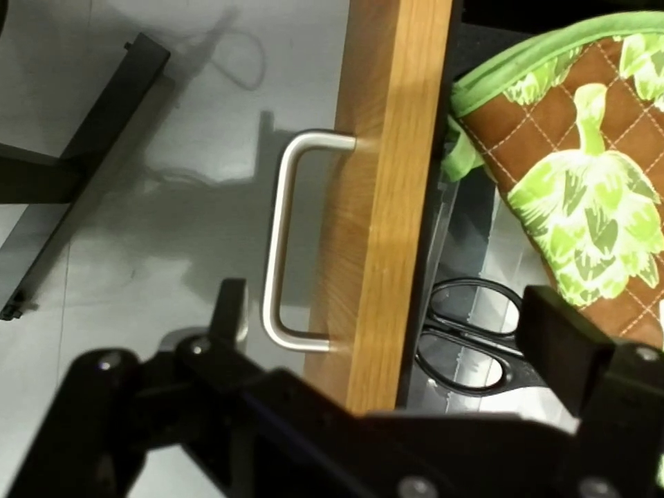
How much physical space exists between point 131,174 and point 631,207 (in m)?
0.932

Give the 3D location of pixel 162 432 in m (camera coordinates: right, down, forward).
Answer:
(-0.038, 0.041, 0.110)

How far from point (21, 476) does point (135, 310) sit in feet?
3.326

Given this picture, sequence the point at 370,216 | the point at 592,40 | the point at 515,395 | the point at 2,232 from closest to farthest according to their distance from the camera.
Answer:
the point at 370,216 < the point at 592,40 < the point at 515,395 < the point at 2,232

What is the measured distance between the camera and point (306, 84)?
3.331 ft

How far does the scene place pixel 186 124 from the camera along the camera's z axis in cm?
99.0

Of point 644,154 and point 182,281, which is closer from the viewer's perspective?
point 644,154

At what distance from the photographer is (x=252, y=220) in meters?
1.038

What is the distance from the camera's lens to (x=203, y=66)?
0.980 m

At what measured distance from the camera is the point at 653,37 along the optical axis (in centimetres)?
21.9

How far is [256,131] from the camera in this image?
3.329 feet

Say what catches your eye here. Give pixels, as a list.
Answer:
- silver handle (278, 243)

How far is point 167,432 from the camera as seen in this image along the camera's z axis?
0.363 ft

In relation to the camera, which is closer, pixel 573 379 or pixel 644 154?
pixel 573 379

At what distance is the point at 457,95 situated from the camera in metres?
0.210

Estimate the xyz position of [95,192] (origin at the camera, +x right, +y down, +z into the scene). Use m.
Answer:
(-0.471, -0.113, 0.979)

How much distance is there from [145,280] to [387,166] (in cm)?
93.4
